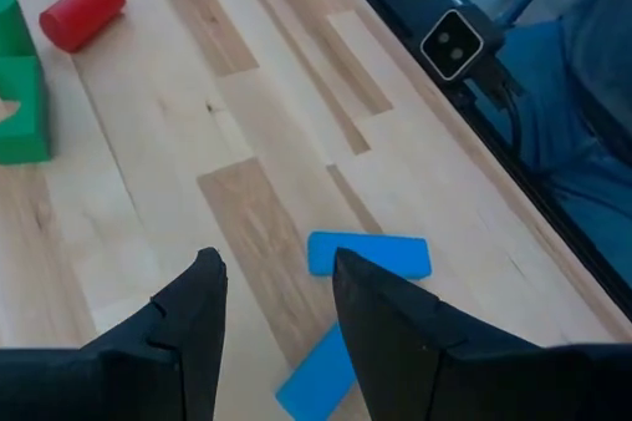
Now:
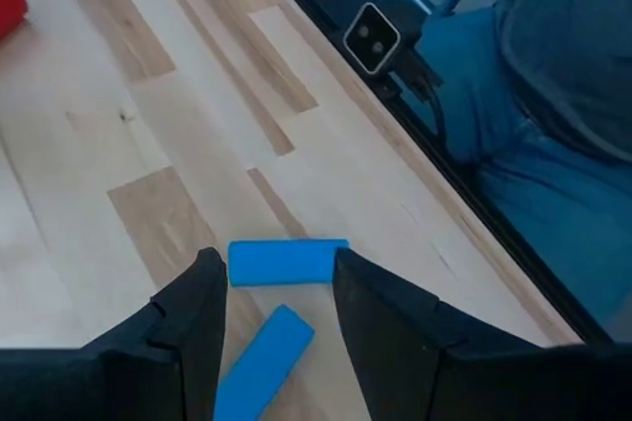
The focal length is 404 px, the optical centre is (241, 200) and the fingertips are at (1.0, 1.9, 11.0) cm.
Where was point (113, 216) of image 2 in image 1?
[201, 200]
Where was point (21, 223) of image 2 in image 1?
[119, 201]
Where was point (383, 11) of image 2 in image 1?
[467, 18]
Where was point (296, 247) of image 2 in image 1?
[373, 242]
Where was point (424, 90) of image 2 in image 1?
[503, 99]
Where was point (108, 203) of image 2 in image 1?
[197, 188]
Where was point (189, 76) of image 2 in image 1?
[271, 74]
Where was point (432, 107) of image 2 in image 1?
[510, 117]
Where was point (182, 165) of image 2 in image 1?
[265, 156]
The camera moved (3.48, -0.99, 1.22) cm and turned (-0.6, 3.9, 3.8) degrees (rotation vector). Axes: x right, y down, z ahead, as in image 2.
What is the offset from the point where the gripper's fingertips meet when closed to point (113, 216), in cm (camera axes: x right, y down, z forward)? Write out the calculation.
In image 1: (201, 200)
Lens distortion: small
Without the rotation = (201, 200) rotated by (0.6, -3.9, -3.8) degrees = (173, 199)
Shift in x = 173 - 113 = 60 px
Pixels from centre = 173 - 241 = -68 px
Depth = (focal length · move right - pixels from centre · move ahead) / shift = (404 · 3.48 - (-68) · 1.22) / 60 = (1405.92 - (-82.96)) / 60 = 1488.88 / 60 = 24.8 cm
Right of the camera = (x - centre x) · depth / focal length = (113 - 241) · 24.8 / 404 = -7.9 cm
Down from the camera = (y - centre y) · depth / focal length = (216 - 200) · 24.8 / 404 = 1.0 cm
From the fingertips = (right, down, depth) - fingertips = (-7.9, 1.0, 24.8) - (1.0, 1.9, 11.0) = (-8.9, -0.9, 13.8) cm
Between the fingers? no
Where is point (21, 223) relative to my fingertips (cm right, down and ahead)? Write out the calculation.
In image 1: (119, 201)
Lens distortion: small
Without the rotation = (119, 201) rotated by (0.6, -3.9, -3.8) degrees = (89, 206)
Shift in x = 89 - 21 = 68 px
Pixels from centre = 89 - 241 = -152 px
Depth = (focal length · move right - pixels from centre · move ahead) / shift = (404 · 3.48 - (-152) · 1.22) / 68 = (1405.92 - (-185.44)) / 68 = 1591.36 / 68 = 23.4 cm
Right of the camera = (x - centre x) · depth / focal length = (21 - 241) · 23.4 / 404 = -12.7 cm
Down from the camera = (y - centre y) · depth / focal length = (223 - 200) · 23.4 / 404 = 1.3 cm
From the fingertips = (right, down, depth) - fingertips = (-12.7, 1.3, 23.4) - (1.0, 1.9, 11.0) = (-13.7, -0.6, 12.4) cm
Between the fingers? no
